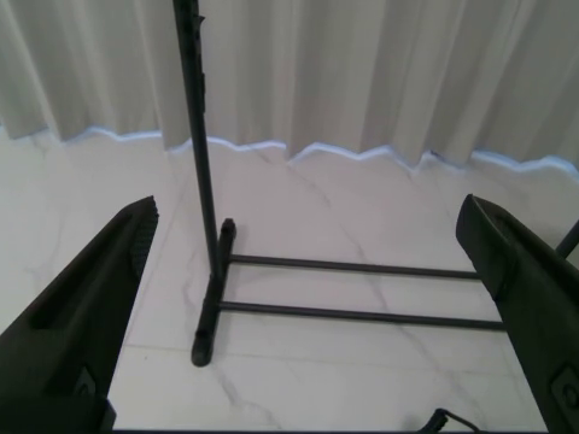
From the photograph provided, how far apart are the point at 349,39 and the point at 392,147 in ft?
1.321

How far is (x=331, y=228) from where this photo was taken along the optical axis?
1.101 metres

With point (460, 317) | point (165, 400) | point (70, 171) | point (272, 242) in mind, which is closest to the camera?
point (165, 400)

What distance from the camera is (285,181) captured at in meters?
1.247

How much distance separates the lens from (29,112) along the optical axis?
1302 millimetres

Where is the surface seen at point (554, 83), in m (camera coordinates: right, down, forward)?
(0.789, -0.398, 1.182)

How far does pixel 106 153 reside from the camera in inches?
51.13

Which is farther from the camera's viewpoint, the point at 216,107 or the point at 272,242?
the point at 216,107

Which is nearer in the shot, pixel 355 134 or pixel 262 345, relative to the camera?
pixel 262 345

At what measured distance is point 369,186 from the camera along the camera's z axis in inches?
49.43

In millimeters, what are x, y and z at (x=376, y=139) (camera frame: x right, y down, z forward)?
(299, -266, 1344)

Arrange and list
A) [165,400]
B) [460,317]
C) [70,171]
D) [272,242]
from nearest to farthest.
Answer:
[165,400] → [460,317] → [272,242] → [70,171]

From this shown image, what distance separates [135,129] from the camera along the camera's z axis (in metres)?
1.369

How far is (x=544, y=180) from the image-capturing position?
1.335 meters

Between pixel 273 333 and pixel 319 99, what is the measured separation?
765 mm

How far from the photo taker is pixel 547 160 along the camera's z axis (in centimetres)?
137.5

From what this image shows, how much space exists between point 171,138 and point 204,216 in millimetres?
663

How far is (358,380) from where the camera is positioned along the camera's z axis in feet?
2.574

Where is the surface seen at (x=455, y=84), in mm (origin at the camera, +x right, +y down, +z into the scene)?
(500, -399, 1190)

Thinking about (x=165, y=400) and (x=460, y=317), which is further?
(x=460, y=317)

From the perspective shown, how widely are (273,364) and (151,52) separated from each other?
936mm

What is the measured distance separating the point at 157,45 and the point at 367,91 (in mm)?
643

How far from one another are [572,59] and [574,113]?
0.651 ft
